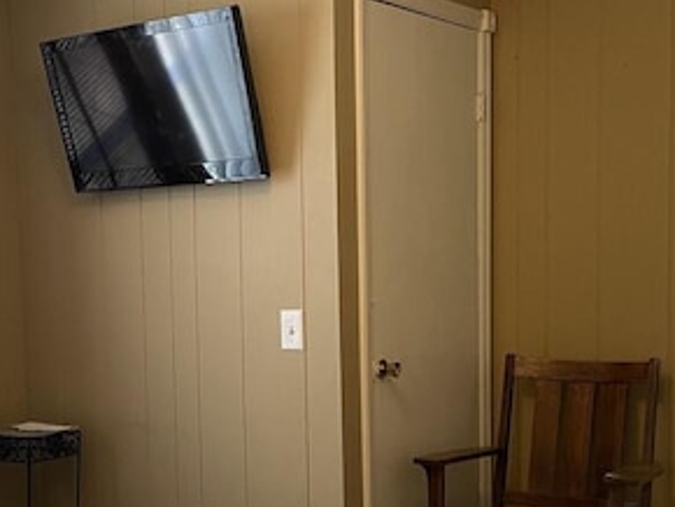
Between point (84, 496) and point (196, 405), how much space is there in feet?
2.01

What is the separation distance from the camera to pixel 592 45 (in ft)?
13.9

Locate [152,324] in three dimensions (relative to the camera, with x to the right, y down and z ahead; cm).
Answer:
(-61, 23, 386)

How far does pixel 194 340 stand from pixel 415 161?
3.02ft

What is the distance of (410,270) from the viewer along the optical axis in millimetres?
3875

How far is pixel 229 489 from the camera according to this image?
371 centimetres

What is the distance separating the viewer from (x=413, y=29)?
12.7 feet

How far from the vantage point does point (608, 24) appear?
165 inches

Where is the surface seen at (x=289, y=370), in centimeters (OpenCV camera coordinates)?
(-15, 36, 358)

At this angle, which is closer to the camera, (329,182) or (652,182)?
(329,182)

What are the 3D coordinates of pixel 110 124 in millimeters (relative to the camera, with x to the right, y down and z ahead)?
(-733, -418, 3788)

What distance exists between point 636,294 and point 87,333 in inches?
74.0

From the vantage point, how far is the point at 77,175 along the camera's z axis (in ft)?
12.8

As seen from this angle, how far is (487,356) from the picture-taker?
4361mm

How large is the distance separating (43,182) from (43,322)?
49 cm

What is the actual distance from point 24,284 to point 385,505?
1.52 meters

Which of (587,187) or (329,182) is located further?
(587,187)

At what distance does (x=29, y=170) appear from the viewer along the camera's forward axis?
161 inches

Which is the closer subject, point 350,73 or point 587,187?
point 350,73

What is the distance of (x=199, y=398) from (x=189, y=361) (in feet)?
0.41

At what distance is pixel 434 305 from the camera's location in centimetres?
402
